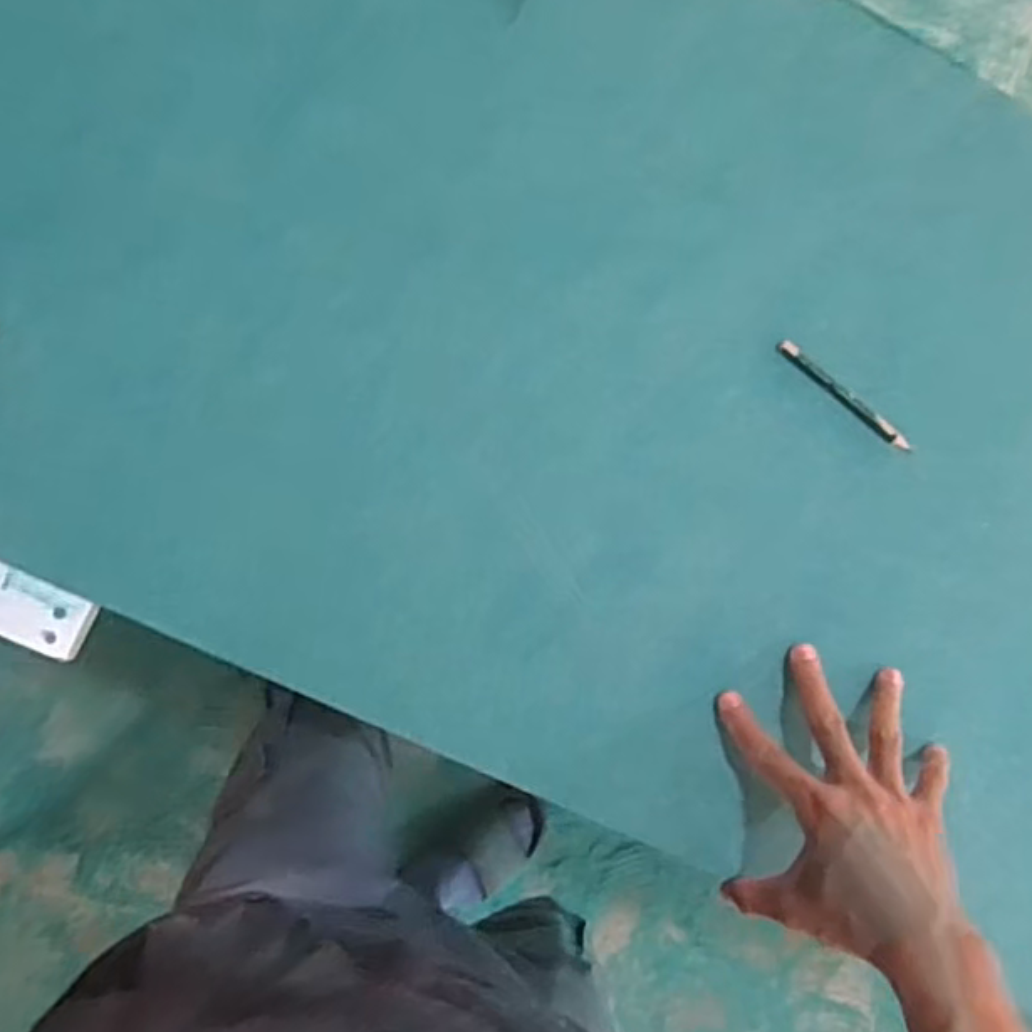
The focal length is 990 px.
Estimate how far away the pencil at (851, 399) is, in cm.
63.6
